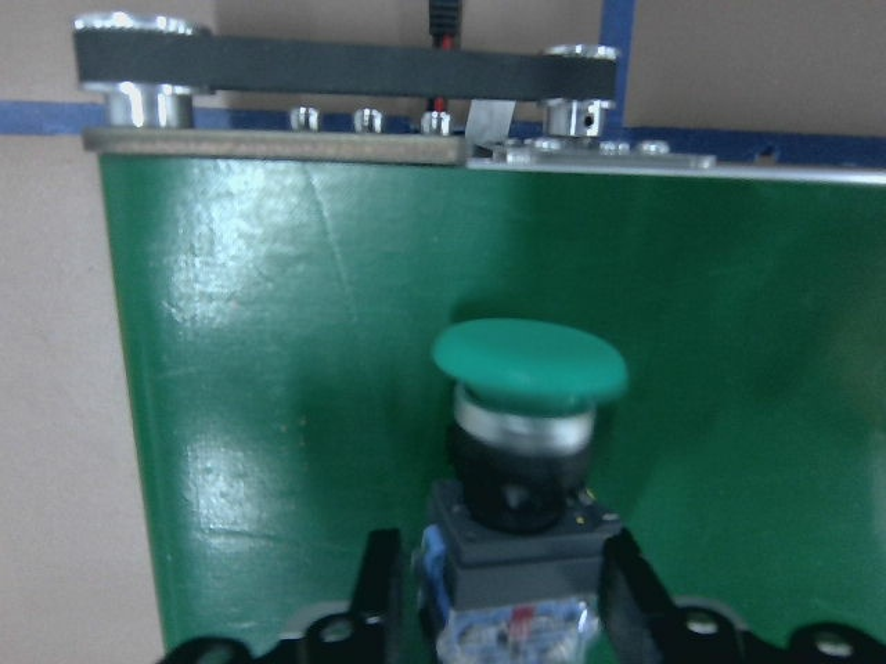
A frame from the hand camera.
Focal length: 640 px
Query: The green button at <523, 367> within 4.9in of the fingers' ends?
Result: yes
